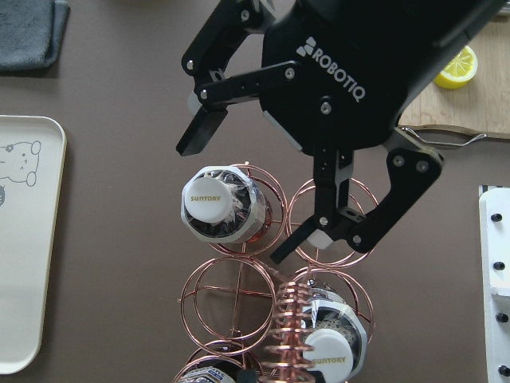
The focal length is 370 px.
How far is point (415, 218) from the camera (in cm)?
47.4
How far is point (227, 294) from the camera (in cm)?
44.8
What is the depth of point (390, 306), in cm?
45.2
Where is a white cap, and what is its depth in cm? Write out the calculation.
Pixel: (208, 197)
Endpoints: (184, 200), (232, 200)
Apparent size = 232 - 184 = 48 px
Physical size: about 3.2 cm
Depth = focal length * physical size / apparent size = 370 * 3.2 / 48 = 24.7 cm
